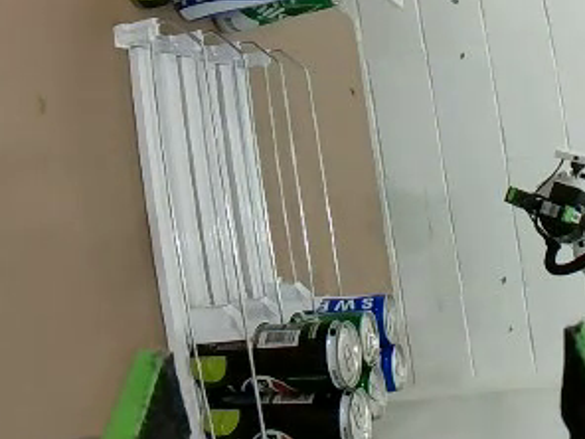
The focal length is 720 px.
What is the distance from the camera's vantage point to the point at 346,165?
1073 millimetres

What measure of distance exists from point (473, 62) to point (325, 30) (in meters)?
1.128

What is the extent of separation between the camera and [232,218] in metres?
0.715

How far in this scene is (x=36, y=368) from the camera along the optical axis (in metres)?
0.449

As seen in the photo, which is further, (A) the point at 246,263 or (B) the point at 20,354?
(A) the point at 246,263

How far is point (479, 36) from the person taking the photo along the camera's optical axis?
2036 millimetres

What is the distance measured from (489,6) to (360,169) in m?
1.140

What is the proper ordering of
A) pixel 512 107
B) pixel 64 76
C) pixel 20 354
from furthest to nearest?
pixel 512 107
pixel 64 76
pixel 20 354

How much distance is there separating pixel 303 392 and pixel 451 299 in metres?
1.652

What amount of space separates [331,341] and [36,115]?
0.274 metres

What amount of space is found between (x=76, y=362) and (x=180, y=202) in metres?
0.191

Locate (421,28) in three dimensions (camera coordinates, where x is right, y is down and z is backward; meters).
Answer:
(0.389, -0.578, -2.096)

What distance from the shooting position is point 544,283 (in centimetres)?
203.3

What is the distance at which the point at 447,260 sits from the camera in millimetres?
2133

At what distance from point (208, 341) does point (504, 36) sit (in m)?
1.699

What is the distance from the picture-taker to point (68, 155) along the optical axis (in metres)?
0.502

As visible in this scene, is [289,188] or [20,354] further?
[289,188]

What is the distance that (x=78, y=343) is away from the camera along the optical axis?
0.491 metres

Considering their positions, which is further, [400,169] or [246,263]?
[400,169]

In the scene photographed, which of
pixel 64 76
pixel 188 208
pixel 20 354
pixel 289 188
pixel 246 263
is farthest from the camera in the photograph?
pixel 289 188

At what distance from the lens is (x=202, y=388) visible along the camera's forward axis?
0.599 metres

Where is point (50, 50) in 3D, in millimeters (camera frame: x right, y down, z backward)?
(-177, -116, -488)

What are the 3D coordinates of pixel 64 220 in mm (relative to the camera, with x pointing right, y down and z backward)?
(-162, 3, -493)
